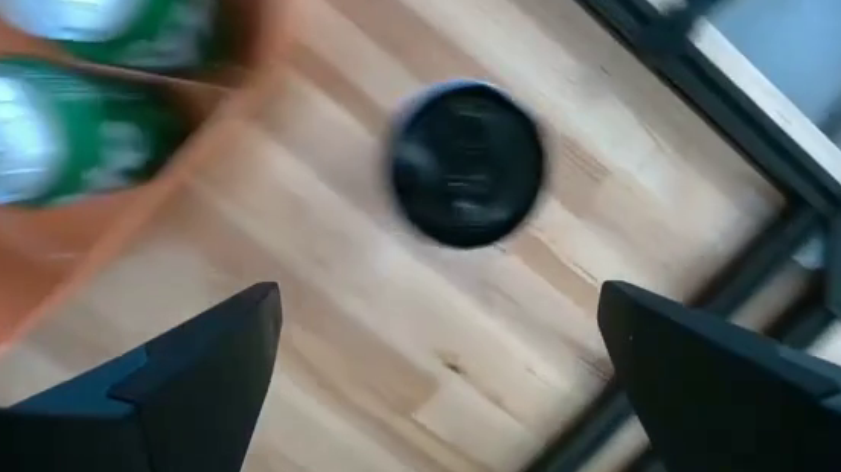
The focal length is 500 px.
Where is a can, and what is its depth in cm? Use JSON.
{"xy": [40, 134], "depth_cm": 18.6}
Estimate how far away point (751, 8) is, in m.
0.29
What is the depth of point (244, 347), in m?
0.09
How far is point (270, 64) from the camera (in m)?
0.30
